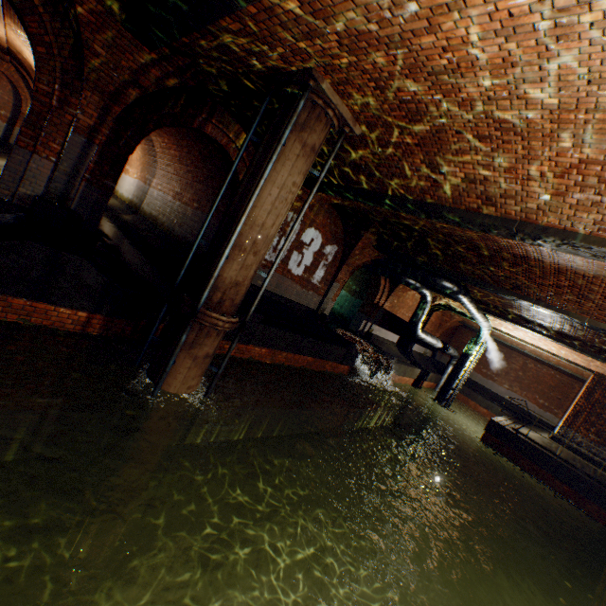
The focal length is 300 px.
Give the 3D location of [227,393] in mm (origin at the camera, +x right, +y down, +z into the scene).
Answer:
(-2329, 2798, 9375)

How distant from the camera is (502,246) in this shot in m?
7.35

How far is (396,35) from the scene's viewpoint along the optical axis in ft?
10.8

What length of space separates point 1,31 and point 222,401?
1607 centimetres

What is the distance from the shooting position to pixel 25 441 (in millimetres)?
6227

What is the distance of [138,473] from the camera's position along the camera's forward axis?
5.89 m

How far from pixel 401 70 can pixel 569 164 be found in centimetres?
242

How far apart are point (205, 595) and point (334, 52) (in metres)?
10.4

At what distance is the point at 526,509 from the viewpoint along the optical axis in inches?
527

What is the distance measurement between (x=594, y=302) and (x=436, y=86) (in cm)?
704

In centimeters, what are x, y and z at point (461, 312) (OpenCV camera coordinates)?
(1010, 63, 1930)

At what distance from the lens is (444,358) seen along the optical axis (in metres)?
28.4

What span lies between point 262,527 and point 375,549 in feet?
14.2

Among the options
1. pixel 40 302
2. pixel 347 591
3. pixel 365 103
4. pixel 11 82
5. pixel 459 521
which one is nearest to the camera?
pixel 365 103

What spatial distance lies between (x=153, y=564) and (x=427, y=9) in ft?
33.6

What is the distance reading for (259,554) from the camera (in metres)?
8.17

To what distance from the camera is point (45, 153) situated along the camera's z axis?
625 centimetres

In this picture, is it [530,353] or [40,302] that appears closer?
[40,302]

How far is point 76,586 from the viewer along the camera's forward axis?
5559 millimetres

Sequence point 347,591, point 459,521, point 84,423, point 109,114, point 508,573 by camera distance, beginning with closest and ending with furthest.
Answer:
point 109,114, point 84,423, point 347,591, point 508,573, point 459,521

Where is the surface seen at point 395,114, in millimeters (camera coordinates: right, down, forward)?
(1438, -2942, 4719)

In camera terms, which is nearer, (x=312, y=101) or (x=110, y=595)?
(x=312, y=101)

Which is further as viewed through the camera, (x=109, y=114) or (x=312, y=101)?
(x=109, y=114)
